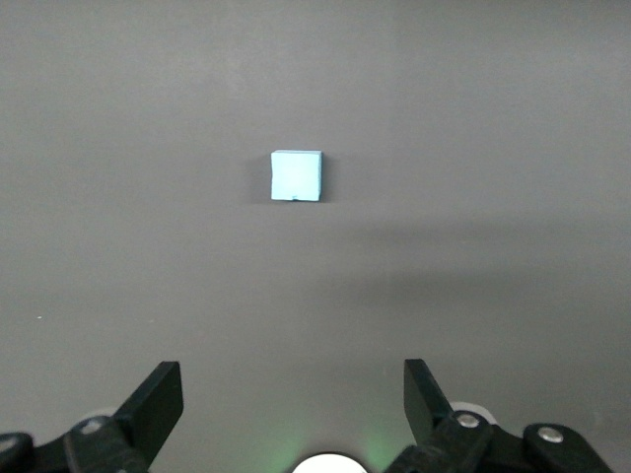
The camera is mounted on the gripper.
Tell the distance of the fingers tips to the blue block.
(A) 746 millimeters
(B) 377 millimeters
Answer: B
